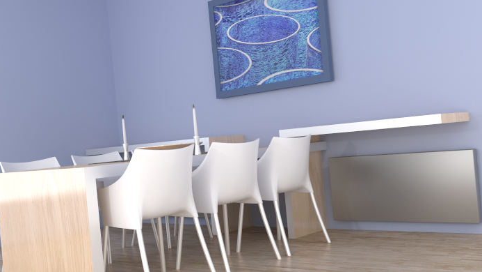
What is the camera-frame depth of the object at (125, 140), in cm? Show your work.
Edges: (124, 115), (126, 160)
Real size across the view ≈ 33.6 cm
Size in pixels = √((126 - 124)² + (160 - 115)²) = 45 px
Focal length ≈ 620 px
Distance = focal length × real size / size in pixels = 620 × 33.6 / 45 = 462.9 cm
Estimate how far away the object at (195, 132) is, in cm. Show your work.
Edges: (194, 104), (196, 155)
Real size across the view ≈ 33.9 cm
Size in pixels = √((196 - 194)² + (155 - 104)²) = 51 px
Distance = focal length × real size / size in pixels = 620 × 33.9 / 51 = 412.1 cm
